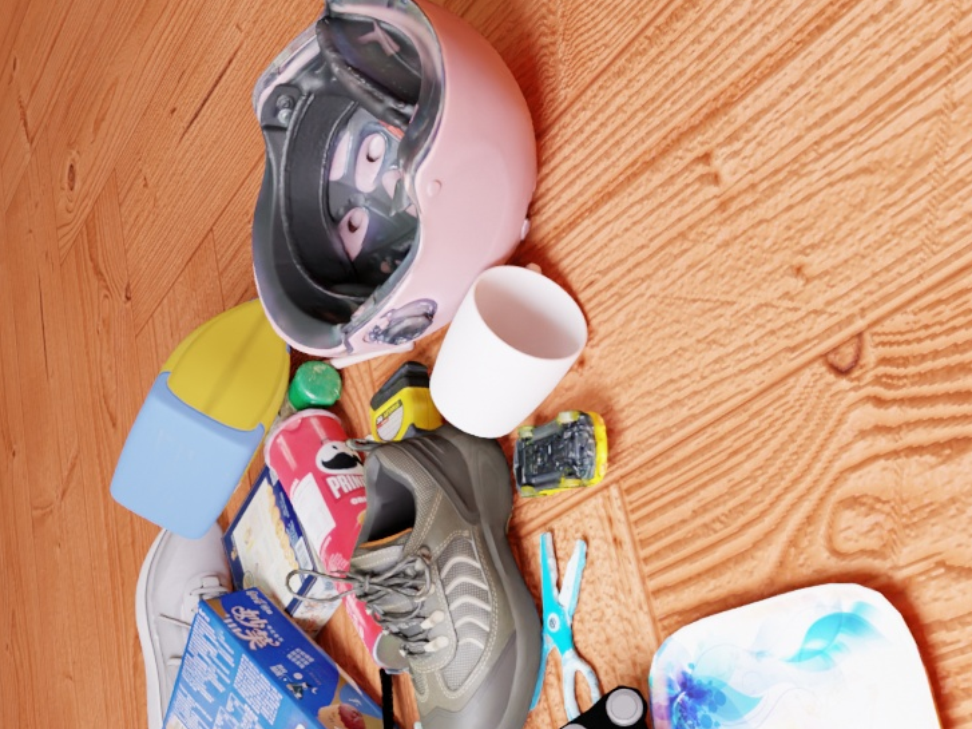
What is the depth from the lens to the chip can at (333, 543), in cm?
96.7
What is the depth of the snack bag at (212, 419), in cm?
108.9
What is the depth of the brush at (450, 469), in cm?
93.7
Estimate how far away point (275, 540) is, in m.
1.08
